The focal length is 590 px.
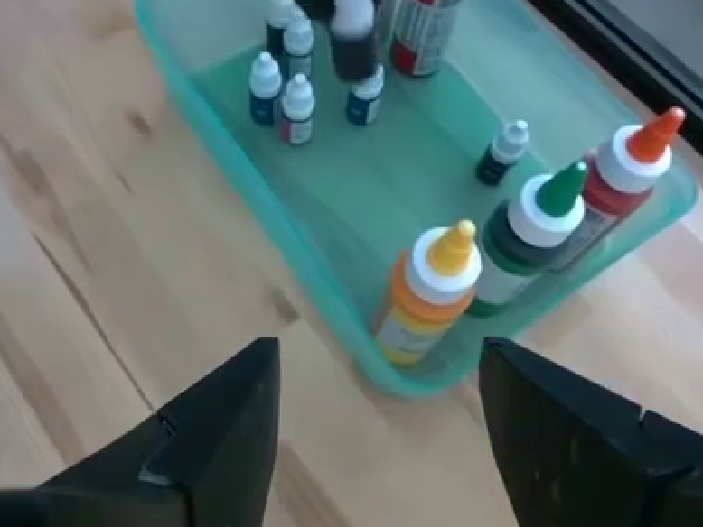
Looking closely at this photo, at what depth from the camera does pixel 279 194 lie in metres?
0.33

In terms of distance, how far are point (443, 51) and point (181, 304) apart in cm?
22.1

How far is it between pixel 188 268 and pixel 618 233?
0.717 ft

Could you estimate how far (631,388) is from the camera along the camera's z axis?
310mm

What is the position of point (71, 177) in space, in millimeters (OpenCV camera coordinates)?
(-156, -48, 323)

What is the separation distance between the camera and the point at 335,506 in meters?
0.27

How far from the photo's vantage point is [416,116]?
1.205 ft

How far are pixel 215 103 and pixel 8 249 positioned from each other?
14.2cm

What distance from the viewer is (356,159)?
0.35 metres

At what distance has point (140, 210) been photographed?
1.049 ft

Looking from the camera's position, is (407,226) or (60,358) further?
(407,226)

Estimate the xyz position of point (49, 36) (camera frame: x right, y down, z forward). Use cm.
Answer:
(-18.8, -14.1, 36.1)

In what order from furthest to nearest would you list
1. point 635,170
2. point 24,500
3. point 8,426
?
point 8,426
point 635,170
point 24,500

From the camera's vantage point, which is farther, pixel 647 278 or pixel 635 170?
pixel 647 278

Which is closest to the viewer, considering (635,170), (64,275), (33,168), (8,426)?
(635,170)

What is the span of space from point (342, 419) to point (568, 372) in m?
0.21

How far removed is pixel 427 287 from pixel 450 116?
0.19 meters

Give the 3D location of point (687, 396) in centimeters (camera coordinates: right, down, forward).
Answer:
(17.8, 7.1, 31.2)

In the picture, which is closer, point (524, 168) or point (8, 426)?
point (8, 426)

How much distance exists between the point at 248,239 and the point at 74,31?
18.3 centimetres

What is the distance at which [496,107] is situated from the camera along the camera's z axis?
14.82 inches

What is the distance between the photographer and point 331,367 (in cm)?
29.6

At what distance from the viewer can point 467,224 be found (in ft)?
0.64
